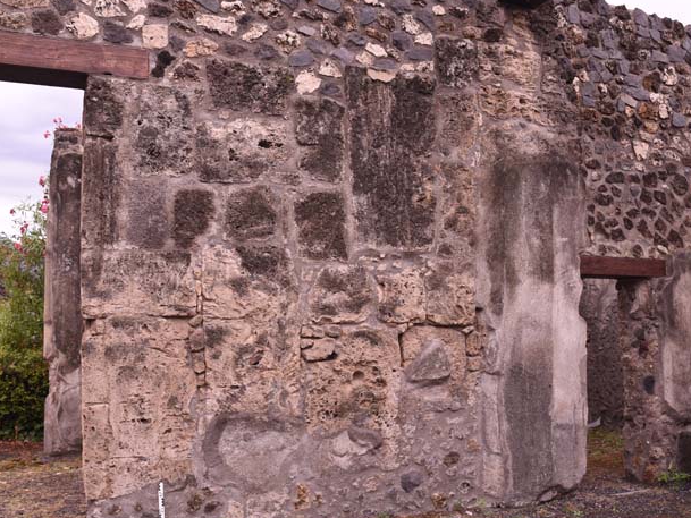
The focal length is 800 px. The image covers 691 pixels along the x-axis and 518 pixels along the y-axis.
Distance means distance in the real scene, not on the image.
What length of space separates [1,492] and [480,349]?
3.48 metres

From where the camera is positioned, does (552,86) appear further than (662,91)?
No

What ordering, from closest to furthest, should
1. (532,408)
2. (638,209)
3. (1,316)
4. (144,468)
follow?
(144,468)
(532,408)
(638,209)
(1,316)

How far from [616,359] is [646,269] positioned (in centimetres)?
314

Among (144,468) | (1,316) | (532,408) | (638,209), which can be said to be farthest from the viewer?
(1,316)

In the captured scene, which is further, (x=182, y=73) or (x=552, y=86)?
(x=552, y=86)

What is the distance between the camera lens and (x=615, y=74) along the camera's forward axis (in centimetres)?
577

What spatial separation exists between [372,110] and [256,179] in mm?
778

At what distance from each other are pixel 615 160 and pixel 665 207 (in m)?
0.58

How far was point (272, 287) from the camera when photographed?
4130 mm

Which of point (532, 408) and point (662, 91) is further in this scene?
point (662, 91)

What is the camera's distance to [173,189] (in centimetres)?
401

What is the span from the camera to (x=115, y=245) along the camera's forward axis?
12.7 ft

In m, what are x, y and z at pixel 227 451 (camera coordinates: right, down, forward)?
(-0.59, 0.97, 4.02)

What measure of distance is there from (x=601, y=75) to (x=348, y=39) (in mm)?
2227

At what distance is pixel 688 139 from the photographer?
6021mm

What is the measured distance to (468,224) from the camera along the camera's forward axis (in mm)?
4601

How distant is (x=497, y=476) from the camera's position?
455 centimetres

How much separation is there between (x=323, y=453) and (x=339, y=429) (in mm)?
154

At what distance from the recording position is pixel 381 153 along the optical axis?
14.5 ft

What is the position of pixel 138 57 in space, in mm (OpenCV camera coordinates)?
(-988, -970, 4008)

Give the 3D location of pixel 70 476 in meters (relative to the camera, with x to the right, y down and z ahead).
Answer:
(-2.06, 1.64, 6.12)

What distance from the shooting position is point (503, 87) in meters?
4.83
